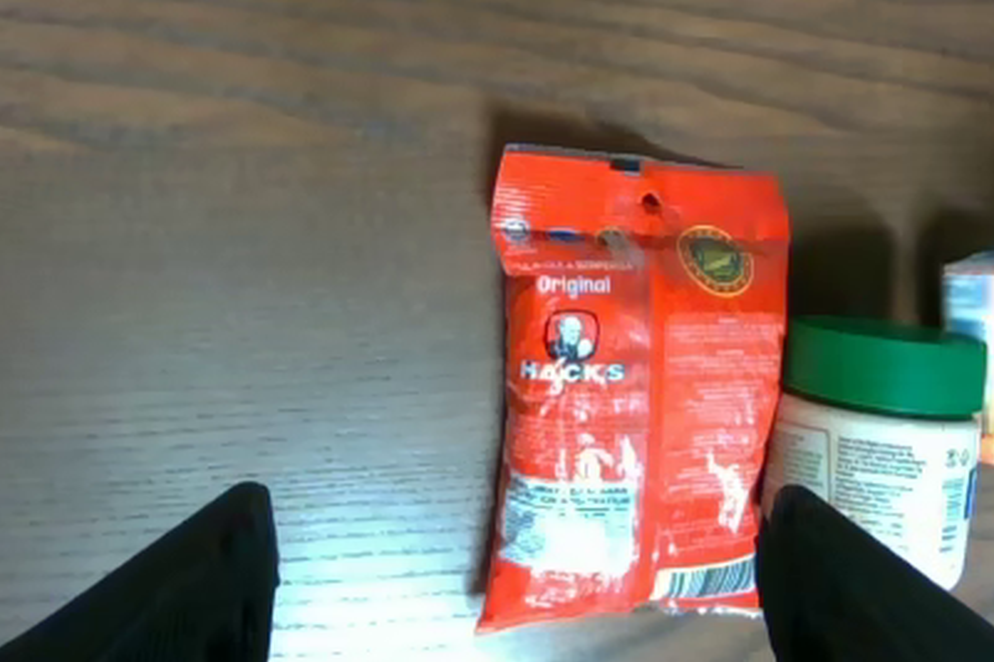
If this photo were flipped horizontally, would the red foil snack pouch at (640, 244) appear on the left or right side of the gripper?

Left.

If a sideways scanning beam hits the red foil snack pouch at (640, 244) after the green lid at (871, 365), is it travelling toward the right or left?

Left.

